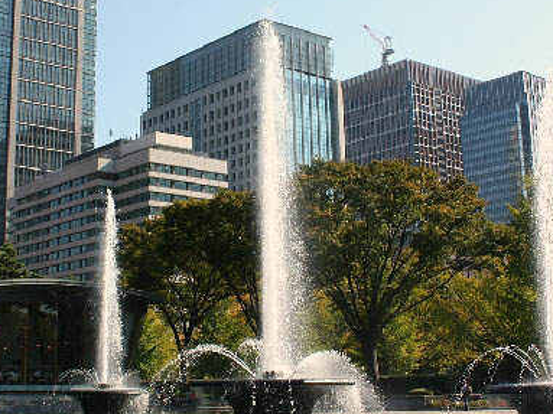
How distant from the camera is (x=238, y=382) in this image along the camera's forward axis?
80.4ft

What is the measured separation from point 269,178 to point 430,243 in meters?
12.9

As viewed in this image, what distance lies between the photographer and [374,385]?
136 ft

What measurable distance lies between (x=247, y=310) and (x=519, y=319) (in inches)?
605

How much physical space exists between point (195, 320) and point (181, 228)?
265 inches

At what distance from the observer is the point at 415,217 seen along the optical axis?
41812 mm

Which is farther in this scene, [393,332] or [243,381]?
[393,332]

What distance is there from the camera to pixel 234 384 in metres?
24.6

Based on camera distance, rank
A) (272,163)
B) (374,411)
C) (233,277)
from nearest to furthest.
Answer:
(272,163), (374,411), (233,277)

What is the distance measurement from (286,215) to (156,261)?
11645mm

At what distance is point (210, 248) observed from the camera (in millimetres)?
45831

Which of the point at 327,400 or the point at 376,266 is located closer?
the point at 327,400

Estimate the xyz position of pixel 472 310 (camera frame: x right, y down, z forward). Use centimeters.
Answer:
(1213, 642, 5241)

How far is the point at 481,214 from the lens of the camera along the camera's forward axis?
43.3 m

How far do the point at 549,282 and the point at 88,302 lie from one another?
97.3 feet

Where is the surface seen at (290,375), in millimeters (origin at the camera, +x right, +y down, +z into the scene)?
(439, 5120, 25775)

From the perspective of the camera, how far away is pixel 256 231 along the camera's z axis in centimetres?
4474

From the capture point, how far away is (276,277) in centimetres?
2992

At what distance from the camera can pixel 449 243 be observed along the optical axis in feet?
135

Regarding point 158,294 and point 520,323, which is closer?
point 520,323

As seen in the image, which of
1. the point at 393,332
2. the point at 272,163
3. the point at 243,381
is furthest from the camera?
the point at 393,332

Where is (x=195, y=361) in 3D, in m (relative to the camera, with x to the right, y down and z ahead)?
(-5.39, 10.31, 56.78)

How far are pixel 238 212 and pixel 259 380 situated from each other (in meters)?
21.6
